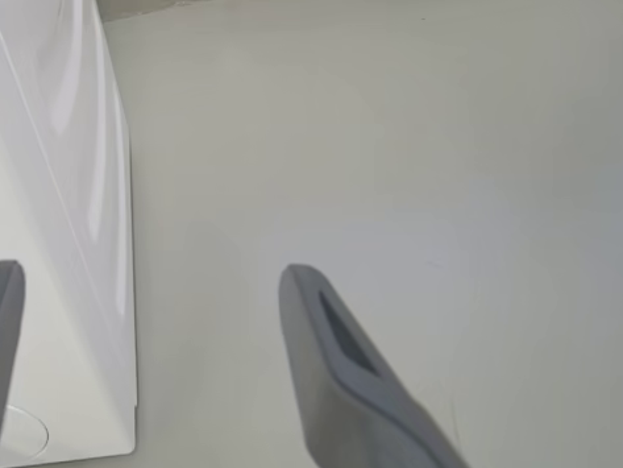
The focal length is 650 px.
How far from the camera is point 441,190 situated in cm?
66.0

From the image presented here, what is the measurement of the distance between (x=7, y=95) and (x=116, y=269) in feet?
0.759

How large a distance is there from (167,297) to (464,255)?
25.2 cm

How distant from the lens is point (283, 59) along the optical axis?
2.738 ft

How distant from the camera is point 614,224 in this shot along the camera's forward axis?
0.625 metres

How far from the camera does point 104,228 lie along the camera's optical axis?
0.437m

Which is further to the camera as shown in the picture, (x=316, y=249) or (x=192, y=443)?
(x=316, y=249)

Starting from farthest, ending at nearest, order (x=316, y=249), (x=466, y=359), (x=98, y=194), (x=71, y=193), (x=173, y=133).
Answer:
(x=173, y=133) > (x=316, y=249) > (x=466, y=359) > (x=98, y=194) > (x=71, y=193)

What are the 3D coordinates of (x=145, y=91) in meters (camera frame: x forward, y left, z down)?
(0.810, 0.207, -0.181)

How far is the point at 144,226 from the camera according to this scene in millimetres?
640

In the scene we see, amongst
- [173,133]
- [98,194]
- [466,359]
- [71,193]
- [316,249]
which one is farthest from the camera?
[173,133]

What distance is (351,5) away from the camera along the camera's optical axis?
3.021 feet

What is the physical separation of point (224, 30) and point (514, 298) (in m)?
0.537

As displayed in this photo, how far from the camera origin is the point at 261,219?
0.641 m

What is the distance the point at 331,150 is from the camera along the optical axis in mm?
709

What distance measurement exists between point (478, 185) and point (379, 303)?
0.548 ft

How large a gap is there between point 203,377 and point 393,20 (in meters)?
0.566

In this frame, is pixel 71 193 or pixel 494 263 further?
pixel 494 263

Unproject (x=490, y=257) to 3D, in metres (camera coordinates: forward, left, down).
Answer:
(0.603, -0.142, 0.018)

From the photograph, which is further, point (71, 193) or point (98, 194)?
point (98, 194)

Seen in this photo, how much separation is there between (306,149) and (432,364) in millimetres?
270

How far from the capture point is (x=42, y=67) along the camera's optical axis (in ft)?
1.061

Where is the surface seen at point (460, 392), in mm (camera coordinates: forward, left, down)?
(518, -99, 110)
